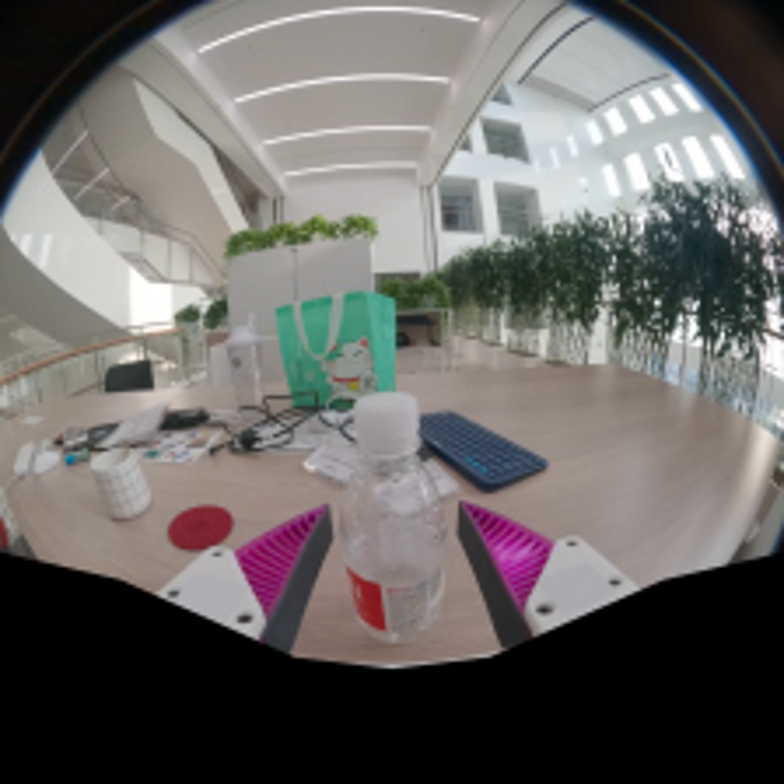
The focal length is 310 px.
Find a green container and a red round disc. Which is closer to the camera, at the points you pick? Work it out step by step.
Green container: pixel (341, 348), depth ≈ 64.5 cm
Red round disc: pixel (201, 526), depth ≈ 27.2 cm
Comparison: 27.2 < 64.5
Closer to the camera: red round disc
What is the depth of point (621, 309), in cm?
184.2
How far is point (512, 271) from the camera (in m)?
3.237
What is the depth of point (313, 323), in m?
0.641
